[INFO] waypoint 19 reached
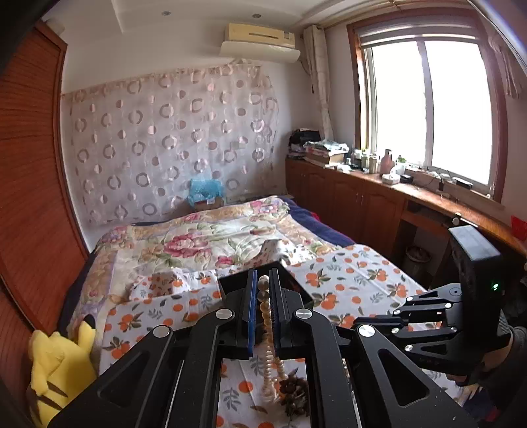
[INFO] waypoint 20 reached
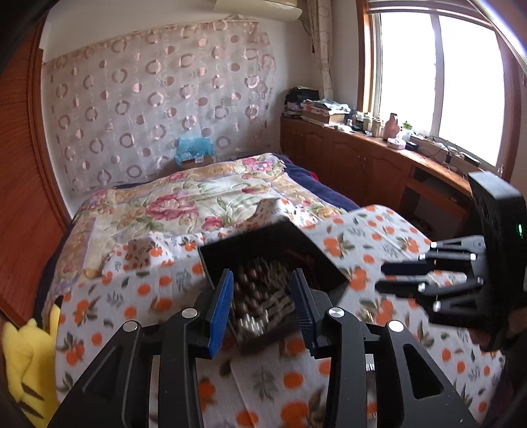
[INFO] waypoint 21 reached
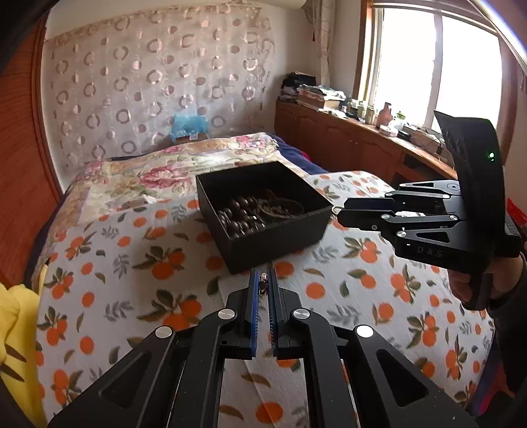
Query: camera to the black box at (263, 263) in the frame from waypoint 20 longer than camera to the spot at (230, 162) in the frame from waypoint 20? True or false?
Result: False
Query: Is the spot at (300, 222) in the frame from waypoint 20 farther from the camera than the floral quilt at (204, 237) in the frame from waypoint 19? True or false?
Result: False
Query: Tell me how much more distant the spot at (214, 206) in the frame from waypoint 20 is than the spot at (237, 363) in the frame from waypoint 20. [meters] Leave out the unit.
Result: 0.77
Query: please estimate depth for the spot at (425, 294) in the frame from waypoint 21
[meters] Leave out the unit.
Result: 0.19
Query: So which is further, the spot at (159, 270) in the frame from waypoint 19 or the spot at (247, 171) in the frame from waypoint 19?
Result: spot at (247, 171) in the frame from waypoint 19
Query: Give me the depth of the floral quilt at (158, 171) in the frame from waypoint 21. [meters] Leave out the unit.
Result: 0.97
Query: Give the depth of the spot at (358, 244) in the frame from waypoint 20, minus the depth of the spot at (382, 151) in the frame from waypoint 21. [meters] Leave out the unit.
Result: -0.84
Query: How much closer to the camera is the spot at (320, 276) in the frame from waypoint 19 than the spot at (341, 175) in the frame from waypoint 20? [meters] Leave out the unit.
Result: 1.14
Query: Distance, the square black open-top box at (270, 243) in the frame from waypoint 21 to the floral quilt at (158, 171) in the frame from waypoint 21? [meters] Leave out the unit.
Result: 1.01
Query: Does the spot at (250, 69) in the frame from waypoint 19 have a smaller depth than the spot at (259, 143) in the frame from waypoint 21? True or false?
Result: False
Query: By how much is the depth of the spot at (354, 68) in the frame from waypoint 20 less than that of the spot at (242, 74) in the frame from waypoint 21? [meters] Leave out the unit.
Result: 0.24
